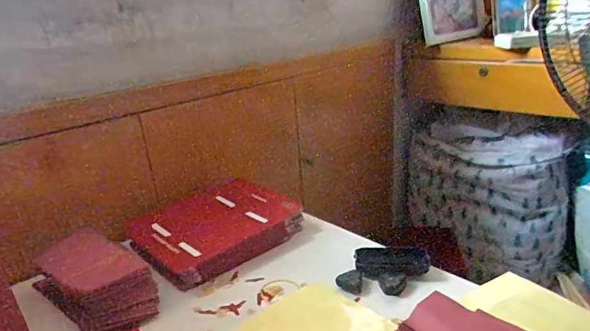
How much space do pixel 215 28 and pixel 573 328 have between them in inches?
32.77

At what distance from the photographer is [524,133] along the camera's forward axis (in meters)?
1.28

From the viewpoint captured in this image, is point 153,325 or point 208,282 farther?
point 208,282

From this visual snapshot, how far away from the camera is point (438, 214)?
1.43 meters

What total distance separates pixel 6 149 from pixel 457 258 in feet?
4.16

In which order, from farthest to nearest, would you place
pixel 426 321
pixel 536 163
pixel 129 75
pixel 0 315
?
pixel 536 163 > pixel 129 75 > pixel 0 315 > pixel 426 321

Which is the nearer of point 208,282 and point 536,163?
point 208,282

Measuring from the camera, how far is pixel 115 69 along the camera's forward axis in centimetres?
80.2

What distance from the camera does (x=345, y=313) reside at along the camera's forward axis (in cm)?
58.3

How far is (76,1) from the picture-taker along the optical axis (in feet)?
2.40

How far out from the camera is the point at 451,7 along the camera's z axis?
158.5cm

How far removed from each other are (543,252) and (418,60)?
0.72m

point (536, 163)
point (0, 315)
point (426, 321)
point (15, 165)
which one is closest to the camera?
point (426, 321)

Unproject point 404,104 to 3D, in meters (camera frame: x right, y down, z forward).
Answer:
(0.355, -0.191, 1.427)

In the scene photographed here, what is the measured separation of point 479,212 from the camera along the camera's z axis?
1.38 meters

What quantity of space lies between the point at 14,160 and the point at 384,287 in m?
0.61

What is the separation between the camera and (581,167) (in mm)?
1264

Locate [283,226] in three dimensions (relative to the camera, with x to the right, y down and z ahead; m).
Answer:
(-0.020, 0.112, 0.773)

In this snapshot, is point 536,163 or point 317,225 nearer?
point 317,225

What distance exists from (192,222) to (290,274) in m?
0.22

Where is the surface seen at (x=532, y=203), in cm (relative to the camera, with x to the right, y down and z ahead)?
(71.8, 11.8, 130.2)

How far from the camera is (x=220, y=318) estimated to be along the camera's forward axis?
58.6 cm

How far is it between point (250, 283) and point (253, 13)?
0.64 meters
